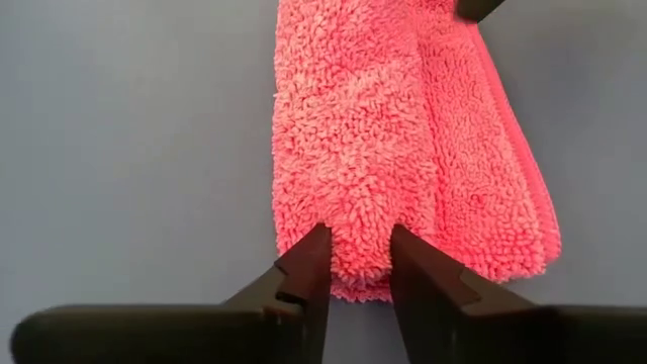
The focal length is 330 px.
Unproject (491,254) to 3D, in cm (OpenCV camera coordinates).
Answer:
(5.8, 2.5, 11.4)

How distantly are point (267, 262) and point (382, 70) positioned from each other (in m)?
0.088

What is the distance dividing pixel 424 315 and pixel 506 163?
0.083 meters

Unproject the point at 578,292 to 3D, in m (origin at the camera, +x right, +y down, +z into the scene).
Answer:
(0.106, 0.045, 0.134)

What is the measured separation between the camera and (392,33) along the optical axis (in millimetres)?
125

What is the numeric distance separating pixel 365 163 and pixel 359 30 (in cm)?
5.3

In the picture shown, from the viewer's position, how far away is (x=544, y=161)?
0.518 ft

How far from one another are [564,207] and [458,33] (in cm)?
9.4

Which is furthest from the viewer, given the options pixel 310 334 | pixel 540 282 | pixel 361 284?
pixel 540 282

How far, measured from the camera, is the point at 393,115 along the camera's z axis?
0.373 feet

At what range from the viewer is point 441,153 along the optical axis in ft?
0.420

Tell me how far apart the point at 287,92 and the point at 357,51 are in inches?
1.19

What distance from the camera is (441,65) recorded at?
0.471 feet

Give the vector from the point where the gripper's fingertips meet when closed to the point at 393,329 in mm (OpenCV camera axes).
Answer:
(18, 41, 23)

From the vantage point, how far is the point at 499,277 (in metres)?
0.114

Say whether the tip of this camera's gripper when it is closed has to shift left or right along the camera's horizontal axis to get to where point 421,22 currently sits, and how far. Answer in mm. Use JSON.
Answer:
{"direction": "right", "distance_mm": 34}

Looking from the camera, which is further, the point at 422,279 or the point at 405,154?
the point at 405,154

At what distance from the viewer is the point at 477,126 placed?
0.134 metres

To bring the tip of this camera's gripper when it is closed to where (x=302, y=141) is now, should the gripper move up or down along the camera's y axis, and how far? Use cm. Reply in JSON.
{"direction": "up", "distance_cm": 3.3}

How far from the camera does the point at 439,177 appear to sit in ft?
0.410

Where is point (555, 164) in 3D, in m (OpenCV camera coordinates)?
(0.112, -0.009, 0.157)

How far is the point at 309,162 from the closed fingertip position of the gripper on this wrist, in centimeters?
3.0

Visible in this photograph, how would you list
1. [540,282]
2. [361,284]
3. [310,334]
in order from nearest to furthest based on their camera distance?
1. [310,334]
2. [361,284]
3. [540,282]

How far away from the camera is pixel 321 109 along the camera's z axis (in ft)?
0.381

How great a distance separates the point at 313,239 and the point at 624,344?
6.6cm

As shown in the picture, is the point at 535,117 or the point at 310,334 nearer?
the point at 310,334
